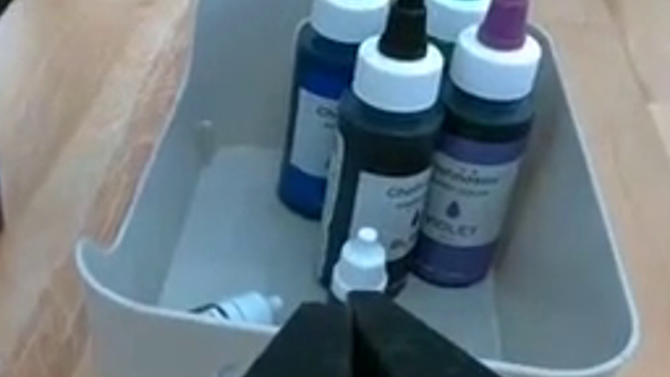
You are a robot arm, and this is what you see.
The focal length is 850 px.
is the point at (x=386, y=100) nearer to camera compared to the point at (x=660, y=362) Yes.
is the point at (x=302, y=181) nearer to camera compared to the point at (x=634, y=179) Yes.
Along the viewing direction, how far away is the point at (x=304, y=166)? 0.33 metres.
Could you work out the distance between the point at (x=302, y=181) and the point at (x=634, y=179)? 0.17 metres.
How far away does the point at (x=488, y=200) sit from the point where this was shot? 0.30 metres.
